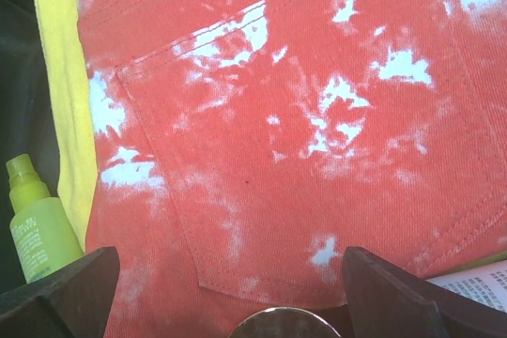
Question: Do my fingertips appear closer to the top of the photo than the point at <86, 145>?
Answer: No.

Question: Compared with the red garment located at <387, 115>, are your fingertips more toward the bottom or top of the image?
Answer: Bottom.

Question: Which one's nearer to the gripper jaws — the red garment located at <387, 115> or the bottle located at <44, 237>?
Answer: The red garment.

